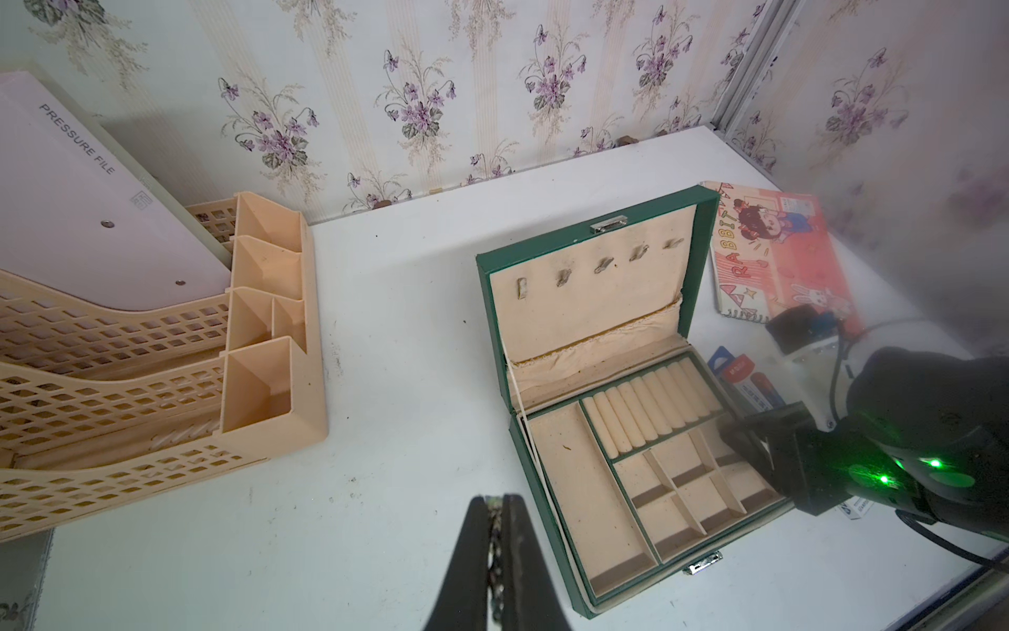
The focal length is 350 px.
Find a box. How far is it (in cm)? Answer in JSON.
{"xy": [646, 494], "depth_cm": 34.7}
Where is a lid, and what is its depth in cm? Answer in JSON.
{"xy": [590, 290], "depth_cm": 35.0}
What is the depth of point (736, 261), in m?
0.552
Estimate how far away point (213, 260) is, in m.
0.381
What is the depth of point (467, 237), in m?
0.576
